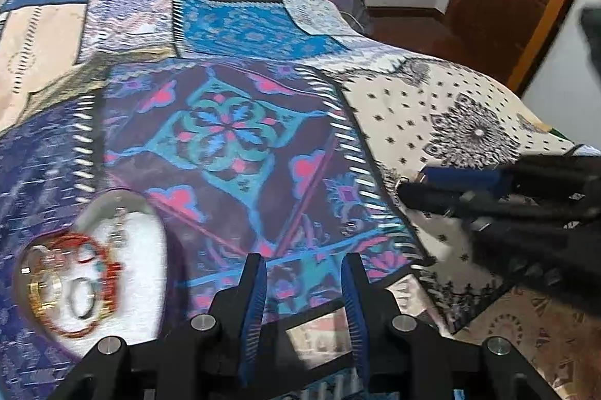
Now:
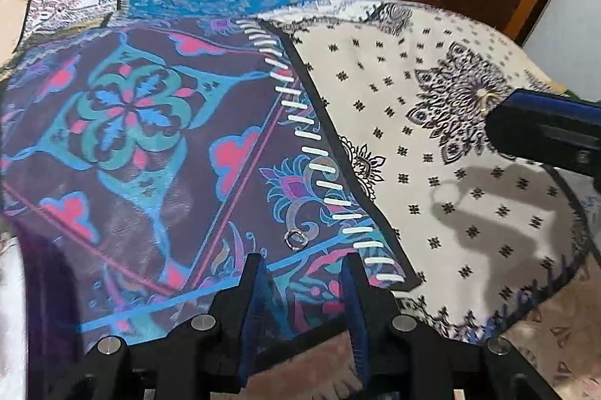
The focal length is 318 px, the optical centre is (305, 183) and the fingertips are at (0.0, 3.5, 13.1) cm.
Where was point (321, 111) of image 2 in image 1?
[364, 143]
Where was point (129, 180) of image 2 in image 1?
[230, 180]
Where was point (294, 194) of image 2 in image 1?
[346, 199]
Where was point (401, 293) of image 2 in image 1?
[420, 266]
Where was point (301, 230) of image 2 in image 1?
[351, 223]
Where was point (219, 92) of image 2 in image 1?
[294, 123]
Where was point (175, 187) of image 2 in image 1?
[265, 187]
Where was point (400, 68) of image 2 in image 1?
[420, 113]
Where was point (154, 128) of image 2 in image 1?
[250, 144]
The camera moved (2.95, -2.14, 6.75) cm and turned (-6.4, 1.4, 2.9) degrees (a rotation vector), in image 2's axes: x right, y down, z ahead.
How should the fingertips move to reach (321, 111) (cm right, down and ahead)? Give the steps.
Match in image 1: (364, 143)
Lens distortion: small
With the camera's turn undone = (364, 143) rotated by (6.4, -1.4, -2.9) degrees = (354, 104)
Shift in x = 354 - 321 = 33 px
Pixels from centre = 354 - 305 = 49 px
Depth = (focal length × move right - pixels from centre × move ahead) / shift = (318 × 2.95 - 49 × 6.75) / 33 = (938.1 - 330.75) / 33 = 607.35 / 33 = 18.4 cm
Right of the camera ≈ 1.0 cm
Down from the camera ≈ -4.3 cm
Offset = (right, down, depth) - fingertips = (1.0, -4.3, 18.4) - (0.0, 3.5, 13.1) = (1.0, -7.8, 5.3) cm
Would closing now pinch that exact spot? no
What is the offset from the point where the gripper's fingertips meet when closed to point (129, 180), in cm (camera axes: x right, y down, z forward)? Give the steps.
Match in image 1: (230, 180)
Lens distortion: too large to triangulate
Depth by eye ≈ 13.8 cm
Right of the camera ≈ -8.6 cm
Down from the camera ≈ -0.2 cm
Offset = (right, down, depth) - fingertips = (-8.6, -0.2, 13.8) - (0.0, 3.5, 13.1) = (-8.6, -3.7, 0.7) cm
Would closing now pinch that exact spot? no
